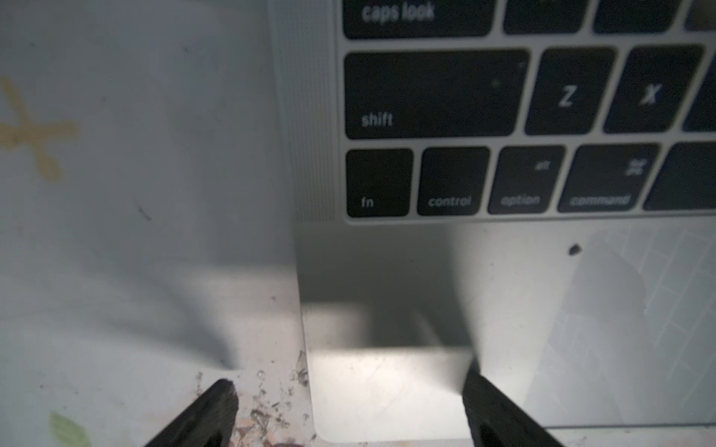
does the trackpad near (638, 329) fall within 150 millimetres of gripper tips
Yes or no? yes
